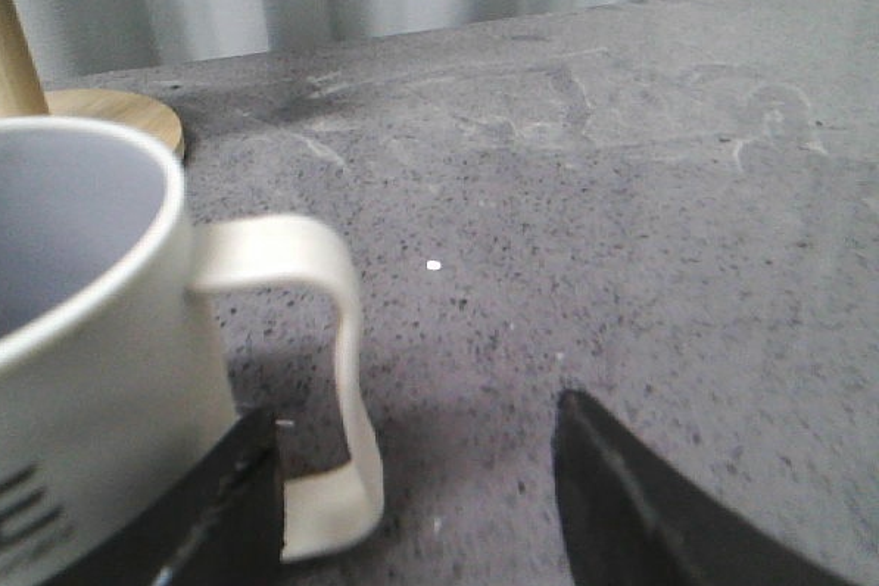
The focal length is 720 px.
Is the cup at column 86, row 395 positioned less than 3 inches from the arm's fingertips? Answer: yep
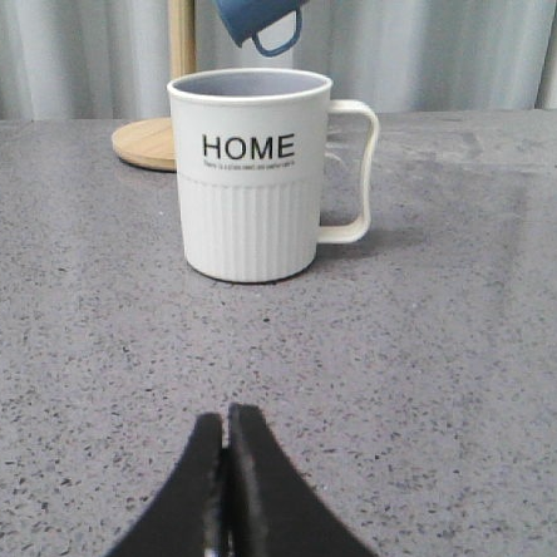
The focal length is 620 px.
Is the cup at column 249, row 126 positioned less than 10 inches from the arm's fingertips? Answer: yep
